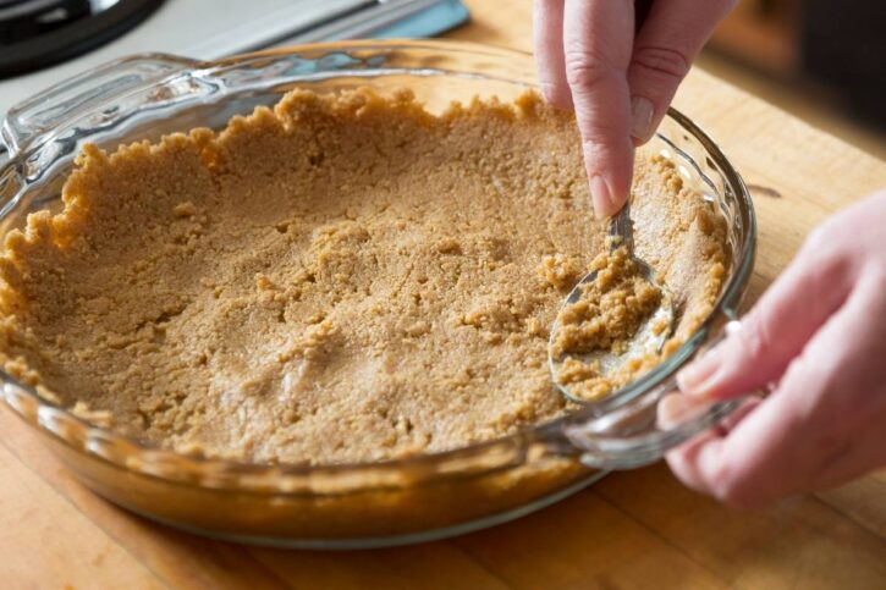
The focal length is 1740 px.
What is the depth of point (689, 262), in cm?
59.6
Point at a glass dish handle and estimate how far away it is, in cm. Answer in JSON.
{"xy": [643, 424], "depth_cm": 50.5}
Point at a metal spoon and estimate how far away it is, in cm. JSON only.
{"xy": [643, 332], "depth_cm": 58.0}
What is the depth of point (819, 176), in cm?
67.9
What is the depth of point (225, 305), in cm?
60.1
